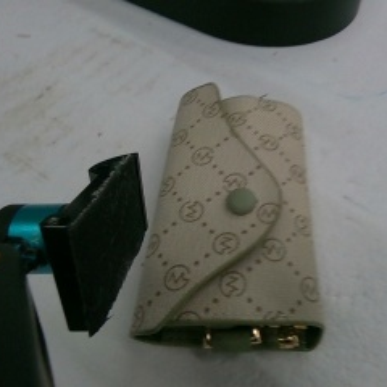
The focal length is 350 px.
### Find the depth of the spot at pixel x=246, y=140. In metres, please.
That's 0.142 metres.

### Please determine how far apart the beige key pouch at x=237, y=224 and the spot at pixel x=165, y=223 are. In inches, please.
roughly 1.0 inches

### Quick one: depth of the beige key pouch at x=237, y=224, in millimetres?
The depth is 117 millimetres.

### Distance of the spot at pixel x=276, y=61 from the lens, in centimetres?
That's 21.3 centimetres.

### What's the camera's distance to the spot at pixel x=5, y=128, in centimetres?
Around 19.2 centimetres.

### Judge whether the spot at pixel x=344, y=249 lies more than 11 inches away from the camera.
no

